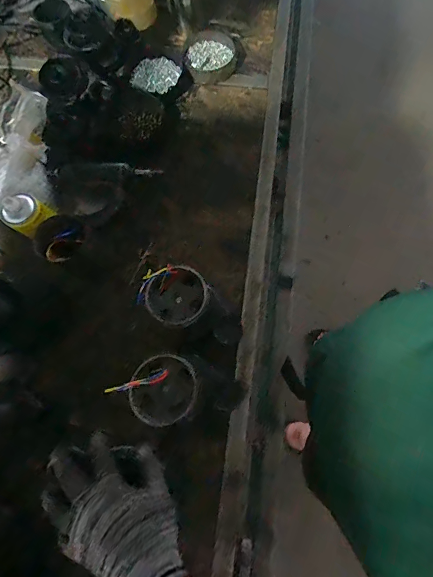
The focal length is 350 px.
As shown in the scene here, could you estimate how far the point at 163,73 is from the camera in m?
0.842

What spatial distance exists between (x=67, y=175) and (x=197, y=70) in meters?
0.428

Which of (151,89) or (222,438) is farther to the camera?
(151,89)

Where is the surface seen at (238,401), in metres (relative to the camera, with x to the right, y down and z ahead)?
(0.046, 0.207, 0.710)

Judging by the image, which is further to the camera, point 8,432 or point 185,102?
point 185,102

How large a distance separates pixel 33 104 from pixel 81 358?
536mm

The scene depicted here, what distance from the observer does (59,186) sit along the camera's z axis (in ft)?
2.536

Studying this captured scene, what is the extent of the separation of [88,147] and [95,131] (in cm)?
4.4

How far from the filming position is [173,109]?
82.2 centimetres

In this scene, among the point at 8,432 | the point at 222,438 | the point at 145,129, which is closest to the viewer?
the point at 8,432

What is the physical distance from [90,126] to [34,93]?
12.5 centimetres

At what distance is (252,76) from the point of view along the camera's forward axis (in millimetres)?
835

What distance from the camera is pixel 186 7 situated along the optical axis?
82.3 centimetres

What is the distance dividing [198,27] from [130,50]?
0.200m

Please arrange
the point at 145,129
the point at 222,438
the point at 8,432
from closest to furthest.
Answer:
the point at 8,432
the point at 222,438
the point at 145,129

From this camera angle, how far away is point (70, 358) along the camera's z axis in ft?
2.296

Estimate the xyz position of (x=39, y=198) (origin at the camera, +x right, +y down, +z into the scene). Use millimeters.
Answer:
(-372, -197, 761)

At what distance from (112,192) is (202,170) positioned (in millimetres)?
214

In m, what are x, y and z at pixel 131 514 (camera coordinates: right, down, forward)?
(-0.093, 0.252, 0.461)

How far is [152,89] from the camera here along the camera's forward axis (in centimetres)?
83.1

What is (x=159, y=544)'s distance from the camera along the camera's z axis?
449mm

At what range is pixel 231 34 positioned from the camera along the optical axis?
86.2cm

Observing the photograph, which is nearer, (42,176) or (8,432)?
(8,432)
